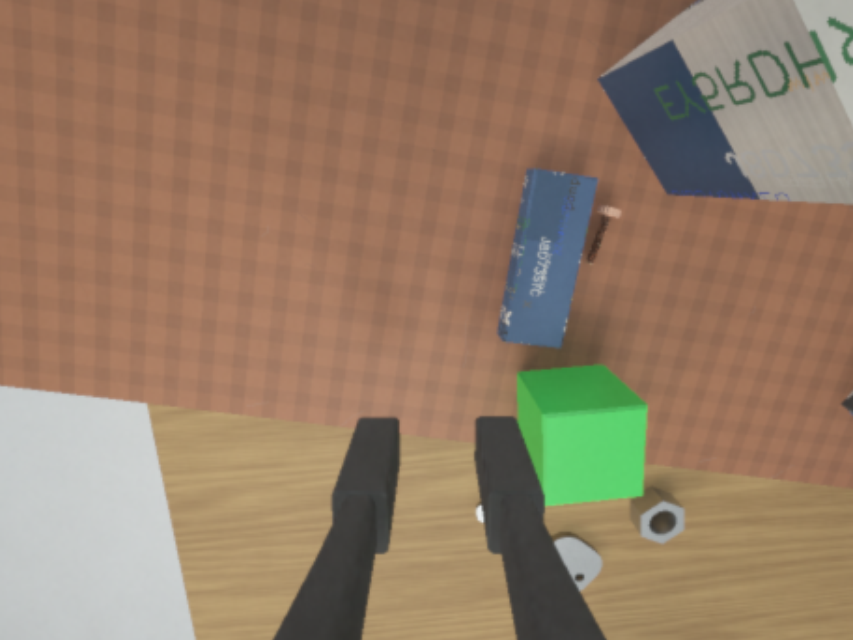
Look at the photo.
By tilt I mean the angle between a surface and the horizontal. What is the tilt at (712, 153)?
90°
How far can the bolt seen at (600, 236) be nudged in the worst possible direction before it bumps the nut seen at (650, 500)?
9.1 centimetres
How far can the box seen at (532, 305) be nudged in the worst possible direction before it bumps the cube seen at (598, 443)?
1.1 centimetres
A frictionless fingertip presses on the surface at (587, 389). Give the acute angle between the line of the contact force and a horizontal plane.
0°
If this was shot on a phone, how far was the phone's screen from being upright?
72°
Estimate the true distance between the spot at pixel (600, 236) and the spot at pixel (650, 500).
10.1 centimetres
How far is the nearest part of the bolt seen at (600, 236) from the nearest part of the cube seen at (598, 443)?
3.6 centimetres
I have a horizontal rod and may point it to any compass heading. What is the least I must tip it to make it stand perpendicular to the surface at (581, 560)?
90°
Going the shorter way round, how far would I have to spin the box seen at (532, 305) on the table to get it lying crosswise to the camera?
82°
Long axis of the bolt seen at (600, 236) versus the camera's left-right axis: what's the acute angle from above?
74°
